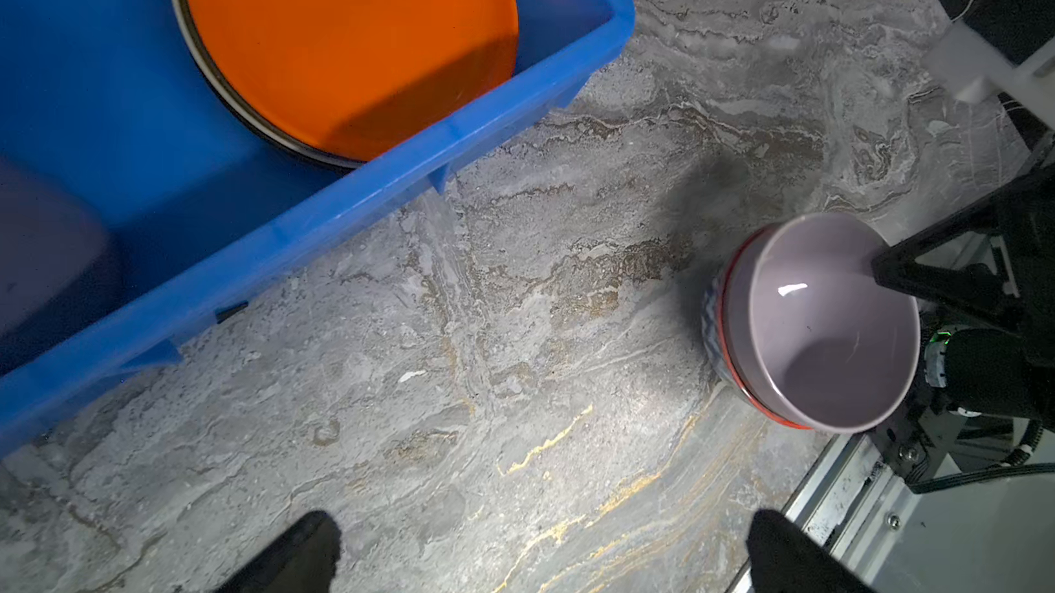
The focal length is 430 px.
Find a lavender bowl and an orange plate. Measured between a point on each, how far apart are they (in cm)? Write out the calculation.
Lavender bowl: at (829, 339), depth ≈ 28.6 cm
Orange plate: at (351, 23), depth ≈ 22.8 cm
Offset in the image plane ≈ 33.2 cm
Depth offset = 28.6 - 22.8 = 5.8 cm
Straight-line distance = √(offset in the image plane² + depth offset²) = √(33.2² + 5.8²) = 33.7 cm
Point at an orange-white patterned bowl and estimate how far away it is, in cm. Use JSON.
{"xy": [715, 320], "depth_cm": 25.8}
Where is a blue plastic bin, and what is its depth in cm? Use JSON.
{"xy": [405, 171], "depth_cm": 16.5}
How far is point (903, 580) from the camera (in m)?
0.332
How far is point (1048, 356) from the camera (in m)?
0.178
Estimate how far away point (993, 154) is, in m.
0.424
